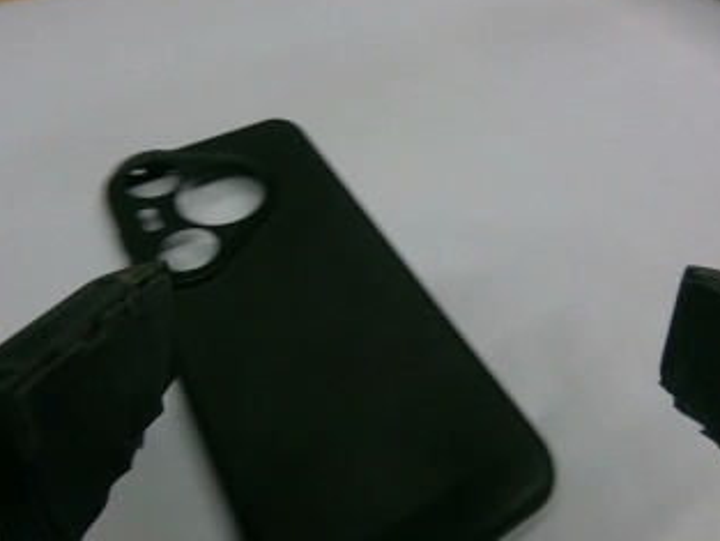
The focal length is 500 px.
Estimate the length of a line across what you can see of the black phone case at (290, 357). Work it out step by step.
Real size ~ 7.4 cm
Edge pixels: (190, 400), (430, 299)
Size in pixels = sqrt((430 - 190)**2 + (400 - 299)**2) = 260 px
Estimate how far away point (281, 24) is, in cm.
25.9
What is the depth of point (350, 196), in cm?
17.7
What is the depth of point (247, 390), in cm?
13.5
